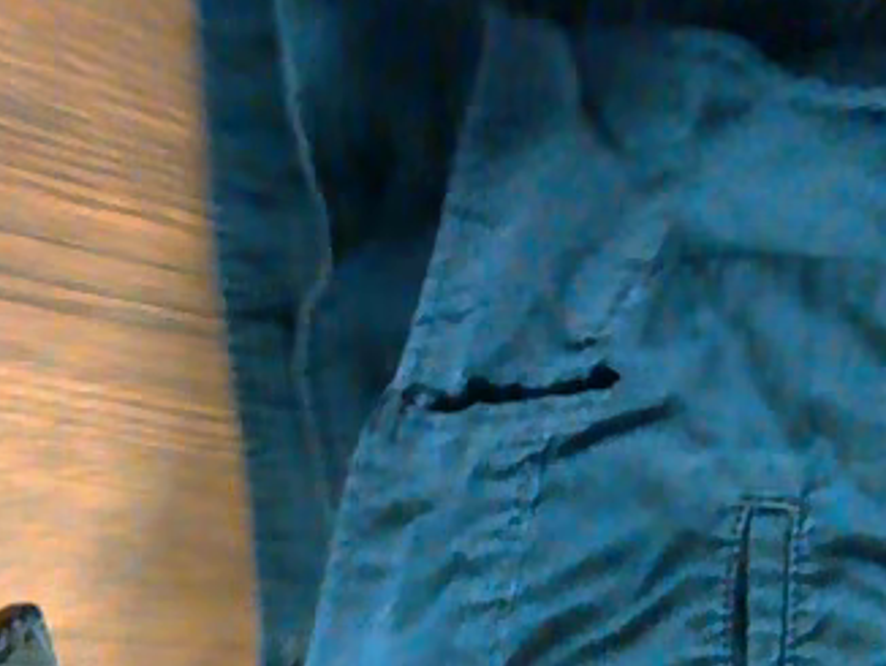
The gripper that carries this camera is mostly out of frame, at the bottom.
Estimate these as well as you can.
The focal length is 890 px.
Q: The gripper needs to line up with the cloth seen at <789, 167>; what side-to-side move does that take? Answer in a sentence.
A: That's 0.060 meters to the right.
Q: From the wrist camera's point of view, how high or low is the cloth seen at <789, 167> relative to the gripper's aim? Tell me briefly.
A: 0.026 meters up relative to the gripper axis.
Q: how far till the fingertips are even with the cloth seen at <789, 167>
Tell me briefly.
A: Roughly 0.101 meters.
